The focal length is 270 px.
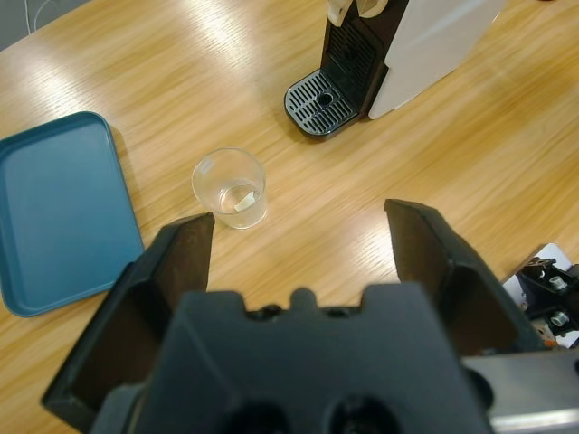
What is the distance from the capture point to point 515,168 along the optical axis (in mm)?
370

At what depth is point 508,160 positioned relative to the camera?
0.37 m

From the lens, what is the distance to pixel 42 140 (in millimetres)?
350

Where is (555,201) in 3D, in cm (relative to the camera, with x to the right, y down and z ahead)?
(35.9, -4.6, 36.3)

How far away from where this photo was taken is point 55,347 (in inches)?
12.00

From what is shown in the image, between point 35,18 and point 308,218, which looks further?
point 35,18

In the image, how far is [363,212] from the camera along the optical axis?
0.35 meters

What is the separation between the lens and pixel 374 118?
1.234ft

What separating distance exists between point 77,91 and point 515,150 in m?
0.62

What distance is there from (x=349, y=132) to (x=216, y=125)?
0.18 metres

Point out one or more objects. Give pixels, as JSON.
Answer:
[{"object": "small clear glass", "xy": [228, 189]}]

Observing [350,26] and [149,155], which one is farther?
[149,155]

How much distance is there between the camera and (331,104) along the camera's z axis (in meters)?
0.35

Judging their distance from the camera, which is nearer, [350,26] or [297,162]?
[350,26]

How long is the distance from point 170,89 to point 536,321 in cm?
54.9

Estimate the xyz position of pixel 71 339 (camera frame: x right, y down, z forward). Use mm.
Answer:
(-261, 122, 307)

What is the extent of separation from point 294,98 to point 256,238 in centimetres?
19.0

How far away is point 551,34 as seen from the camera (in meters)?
0.42
